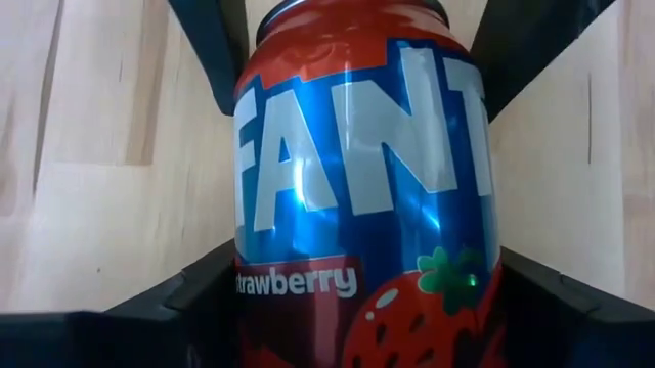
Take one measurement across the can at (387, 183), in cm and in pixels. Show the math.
Actual size ≈ 5.6 cm
Edges: (235, 185), (491, 182)
Size in the image = √((491 - 235)² + (185 - 182)²) = 256 px
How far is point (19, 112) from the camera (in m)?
0.125
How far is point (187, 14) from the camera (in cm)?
7.1
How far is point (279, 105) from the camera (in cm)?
6.8
